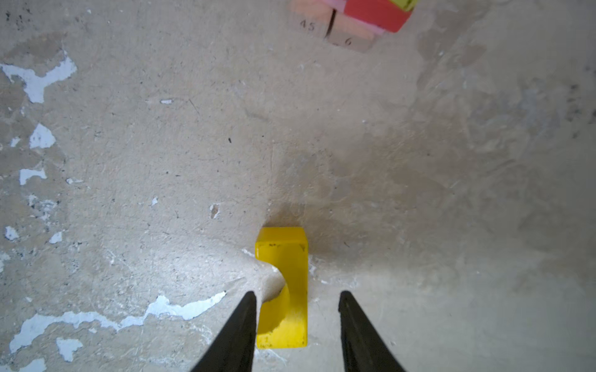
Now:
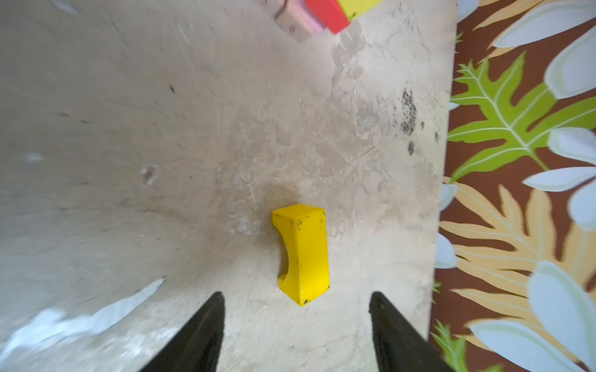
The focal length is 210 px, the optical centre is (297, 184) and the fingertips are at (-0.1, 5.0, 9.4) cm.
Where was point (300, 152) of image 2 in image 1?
[363, 182]
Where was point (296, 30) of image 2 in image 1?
[353, 41]
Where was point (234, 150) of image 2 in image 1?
[283, 186]
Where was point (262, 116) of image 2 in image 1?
[313, 148]
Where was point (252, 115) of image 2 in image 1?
[302, 149]
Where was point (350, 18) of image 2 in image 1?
[406, 7]
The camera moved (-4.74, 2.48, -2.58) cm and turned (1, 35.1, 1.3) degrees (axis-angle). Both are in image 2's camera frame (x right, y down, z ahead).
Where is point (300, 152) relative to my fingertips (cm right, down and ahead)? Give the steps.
In image 1: (363, 182)
Lens distortion: small
Corrected for the turn = (363, 182) rotated by (-1, -35.1, -1.3) degrees = (230, 186)
Disparity in x = 230 - 300 = -70 px
Pixels from centre = 230 - 297 = -67 px
Depth = (focal length * move right - pixels from centre * move ahead) / disparity = (210 * (-4.74) - (-67) * (-2.58)) / (-70) = (-995.4 - 172.86) / (-70) = -1168.26 / (-70) = 16.7 cm
Right of the camera = (x - centre x) * depth / focal length = (300 - 297) * 16.7 / 210 = 0.2 cm
Down from the camera = (y - centre y) * depth / focal length = (152 - 184) * 16.7 / 210 = -2.5 cm
From the fingertips = (right, down, depth) - fingertips = (0.2, -2.5, 16.7) - (-0.1, 5.0, 9.4) = (0.3, -7.5, 7.3) cm
Would closing now pinch that exact spot? no
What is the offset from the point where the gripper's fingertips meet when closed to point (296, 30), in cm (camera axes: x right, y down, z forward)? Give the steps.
In image 1: (353, 41)
Lens distortion: small
Corrected for the turn = (353, 41) rotated by (-1, -35.1, -1.3) degrees = (217, 42)
Disparity in x = 217 - 296 = -79 px
Pixels from centre = 217 - 297 = -80 px
Depth = (focal length * move right - pixels from centre * move ahead) / disparity = (210 * (-4.74) - (-80) * (-2.58)) / (-79) = (-995.4 - 206.4) / (-79) = -1201.8 / (-79) = 15.2 cm
Right of the camera: about -0.1 cm
Down from the camera: about -10.5 cm
From the fingertips = (right, down, depth) - fingertips = (-0.1, -10.5, 15.2) - (-0.1, 5.0, 9.4) = (0.0, -15.5, 5.8) cm
Would closing now pinch that exact spot? no
